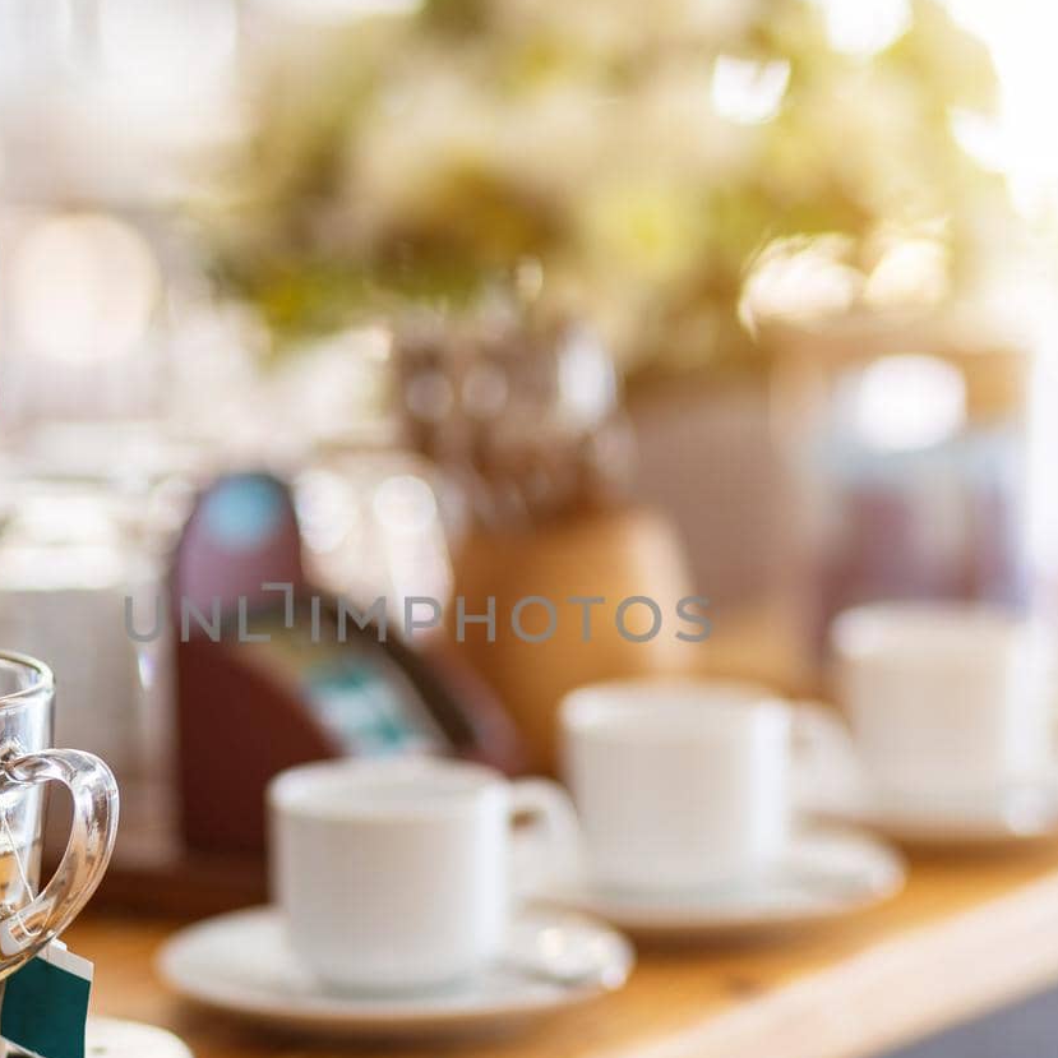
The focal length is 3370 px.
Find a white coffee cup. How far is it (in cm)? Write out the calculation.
Location: (400, 865)
Opposite edges: (273, 899), (572, 817)
Size in the image = sqrt((572 - 273)^2 + (899 - 817)^2) = 310 px
True size: about 8.7 cm
Distance from the camera = focal length * true size / size in the image = 3370 * 8.7 / 310 = 94.6 cm
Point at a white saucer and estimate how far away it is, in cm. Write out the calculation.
Location: (310, 1005)
Opposite edges: (158, 976), (628, 973)
Size in the image = sqrt((628 - 158)^2 + (976 - 973)^2) = 470 px
True size: about 13.5 cm
Distance from the camera = focal length * true size / size in the image = 3370 * 13.5 / 470 = 96.8 cm
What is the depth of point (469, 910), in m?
0.95
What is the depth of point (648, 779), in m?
1.07
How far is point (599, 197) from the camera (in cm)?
134.4
